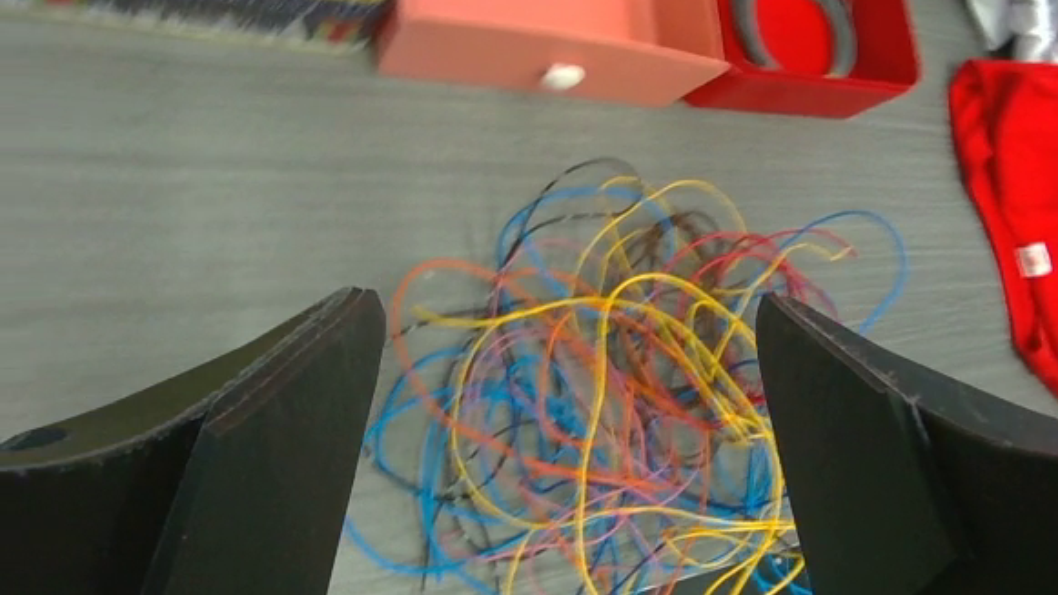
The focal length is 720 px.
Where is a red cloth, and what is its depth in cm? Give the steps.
Position in the image: (1033, 124)
Edges: (1038, 374), (1042, 63)
Size in pixels = √((1042 - 1038)² + (374 - 63)²) = 311 px
True size ≈ 26.2 cm
Depth = focal length · true size / size in pixels = 720 · 26.2 / 311 = 60.7 cm
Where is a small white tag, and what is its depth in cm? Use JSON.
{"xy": [1033, 259], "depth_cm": 60.0}
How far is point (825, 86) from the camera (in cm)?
46.0
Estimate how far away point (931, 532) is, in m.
0.079
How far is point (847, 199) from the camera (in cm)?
52.7
